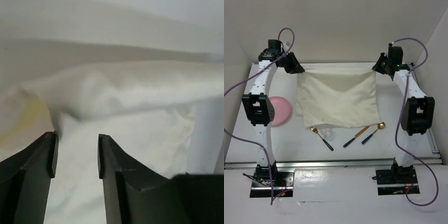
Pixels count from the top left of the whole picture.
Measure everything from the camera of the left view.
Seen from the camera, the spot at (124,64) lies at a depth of 30.4 cm.
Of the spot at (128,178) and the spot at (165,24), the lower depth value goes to the spot at (128,178).
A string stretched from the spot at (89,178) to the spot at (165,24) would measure 28.1 cm.
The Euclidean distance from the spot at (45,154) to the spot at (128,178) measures 5.5 cm.
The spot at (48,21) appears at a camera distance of 23.4 cm.
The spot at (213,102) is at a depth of 62.5 cm.
